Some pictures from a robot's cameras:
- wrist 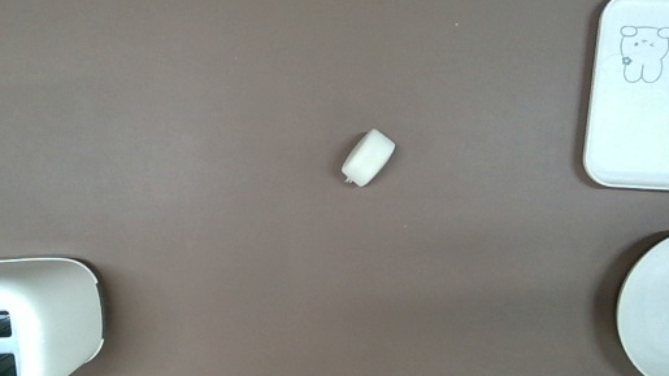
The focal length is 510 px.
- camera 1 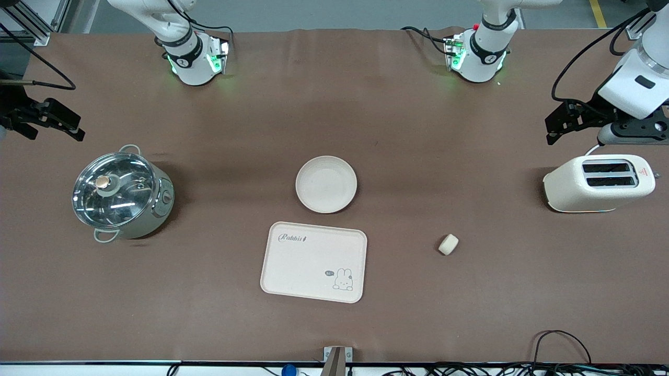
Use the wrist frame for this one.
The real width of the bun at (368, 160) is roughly 40 millimeters.
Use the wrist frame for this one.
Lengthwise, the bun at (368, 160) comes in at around 65 millimeters.
